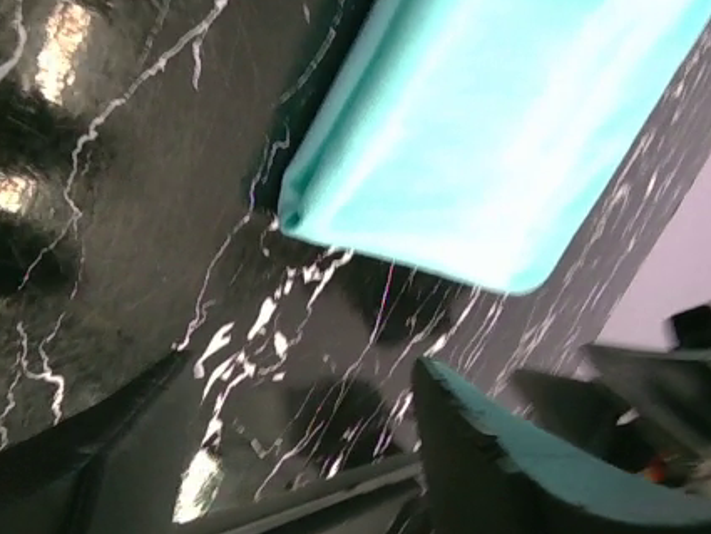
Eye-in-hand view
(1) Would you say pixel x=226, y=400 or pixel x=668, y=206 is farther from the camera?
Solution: pixel x=668, y=206
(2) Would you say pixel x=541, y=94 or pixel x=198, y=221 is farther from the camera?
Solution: pixel x=541, y=94
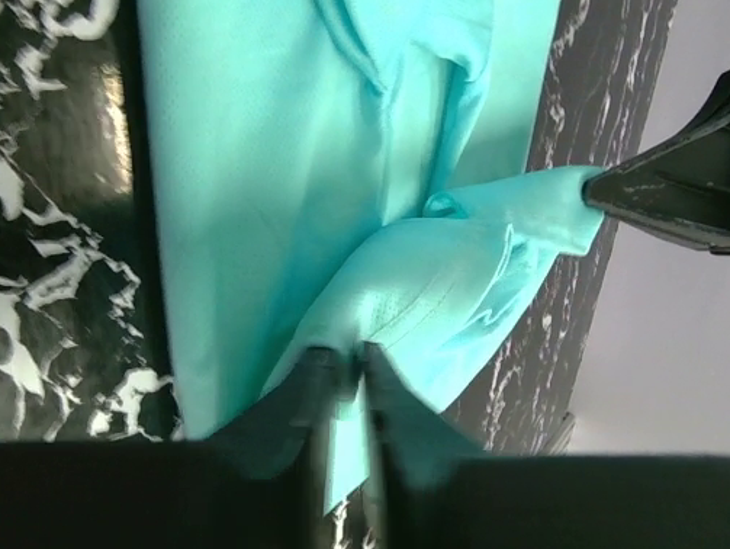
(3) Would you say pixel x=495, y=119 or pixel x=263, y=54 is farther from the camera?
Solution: pixel x=495, y=119
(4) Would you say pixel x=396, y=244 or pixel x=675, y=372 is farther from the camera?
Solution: pixel x=675, y=372
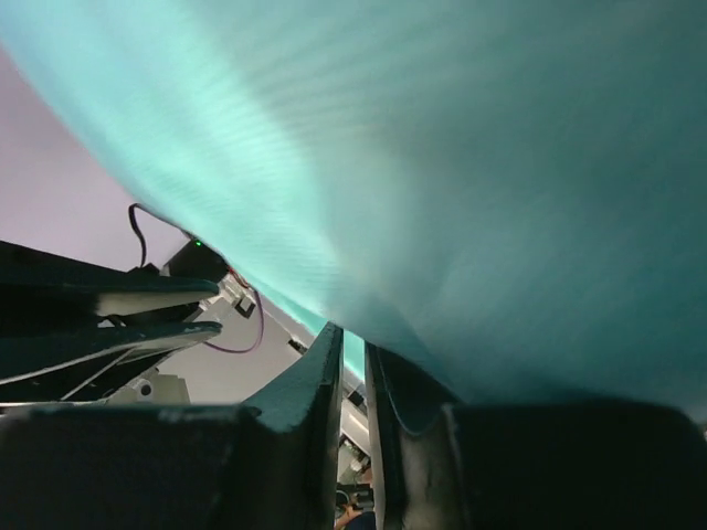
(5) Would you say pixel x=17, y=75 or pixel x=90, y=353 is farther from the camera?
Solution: pixel x=17, y=75
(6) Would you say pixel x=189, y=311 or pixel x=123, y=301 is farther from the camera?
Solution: pixel x=189, y=311
